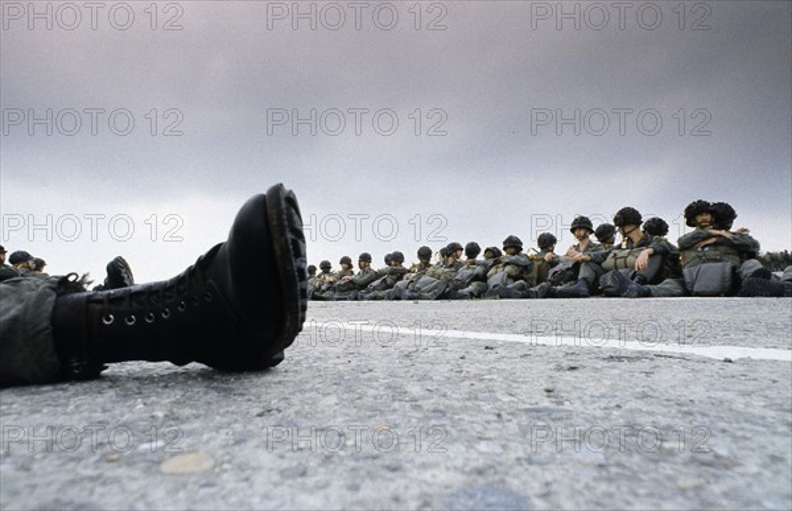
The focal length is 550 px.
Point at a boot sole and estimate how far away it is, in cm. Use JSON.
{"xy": [288, 259], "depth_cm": 65.6}
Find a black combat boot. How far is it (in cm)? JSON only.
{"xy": [201, 304], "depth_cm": 72.4}
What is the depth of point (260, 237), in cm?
64.6
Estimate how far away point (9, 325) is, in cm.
72.5
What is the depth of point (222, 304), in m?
0.708
